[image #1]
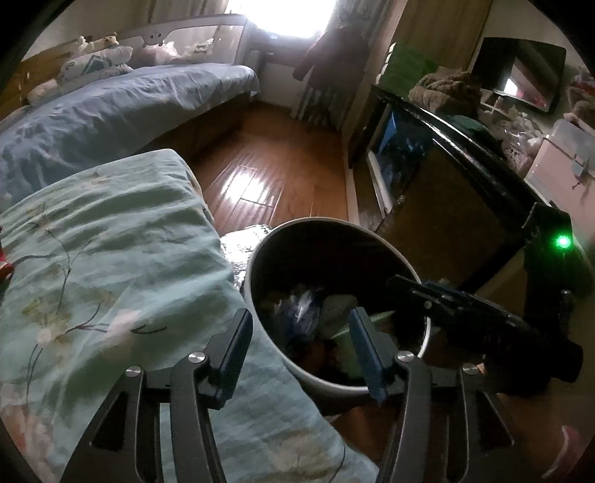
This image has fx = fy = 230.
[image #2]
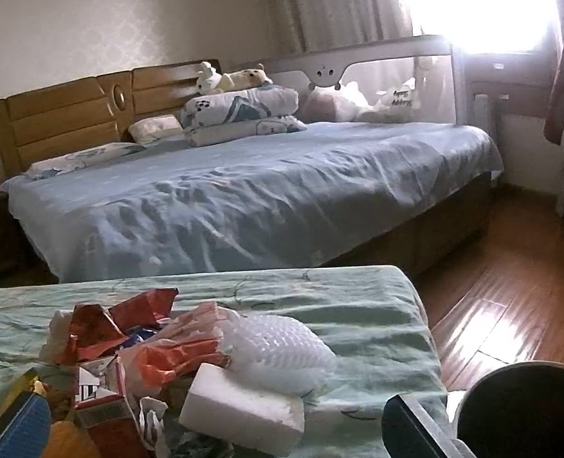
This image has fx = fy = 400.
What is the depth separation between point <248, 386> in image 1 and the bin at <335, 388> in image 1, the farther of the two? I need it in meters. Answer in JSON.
{"result_m": 0.029}
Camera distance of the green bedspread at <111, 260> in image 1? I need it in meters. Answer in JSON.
{"result_m": 0.156}
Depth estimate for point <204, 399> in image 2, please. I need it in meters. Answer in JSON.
{"result_m": 0.213}
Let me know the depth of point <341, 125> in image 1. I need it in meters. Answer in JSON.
{"result_m": 1.693}
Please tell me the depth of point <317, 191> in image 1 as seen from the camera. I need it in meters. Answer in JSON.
{"result_m": 1.161}
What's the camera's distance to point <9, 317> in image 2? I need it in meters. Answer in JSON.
{"result_m": 0.442}
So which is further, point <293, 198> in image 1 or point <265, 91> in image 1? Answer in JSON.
{"result": "point <265, 91> in image 1"}
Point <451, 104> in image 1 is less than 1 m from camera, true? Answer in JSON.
{"result": true}
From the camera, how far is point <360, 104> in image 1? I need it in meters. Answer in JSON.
{"result_m": 1.311}
